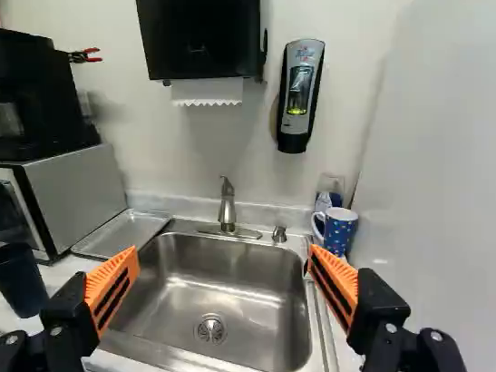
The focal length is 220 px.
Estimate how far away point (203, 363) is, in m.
0.42
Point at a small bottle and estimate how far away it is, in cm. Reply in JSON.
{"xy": [329, 189], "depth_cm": 73.7}
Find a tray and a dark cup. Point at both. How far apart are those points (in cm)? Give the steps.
Tray: pixel (120, 231), depth ≈ 86.3 cm
Dark cup: pixel (16, 279), depth ≈ 46.9 cm
Offset across the image ≈ 7.1 cm
Depth offset = 86.3 - 46.9 = 39.4 cm
Straight-line distance = sqrt(offset across the image^2 + depth offset^2) = sqrt(7.1^2 + 39.4^2) = 40.0 cm
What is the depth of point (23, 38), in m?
0.55
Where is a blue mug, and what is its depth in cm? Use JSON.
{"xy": [341, 231], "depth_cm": 64.6}
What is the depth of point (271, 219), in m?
0.86
